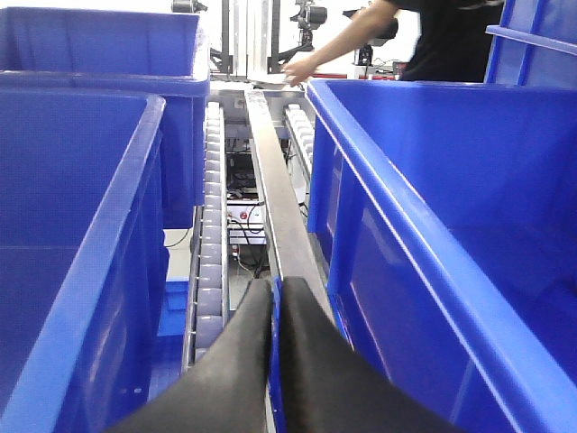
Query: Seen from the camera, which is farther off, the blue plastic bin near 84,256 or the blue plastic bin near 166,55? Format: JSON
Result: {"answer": "blue plastic bin near 166,55"}
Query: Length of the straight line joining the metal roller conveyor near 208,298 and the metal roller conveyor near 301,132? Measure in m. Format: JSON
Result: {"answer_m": 0.497}
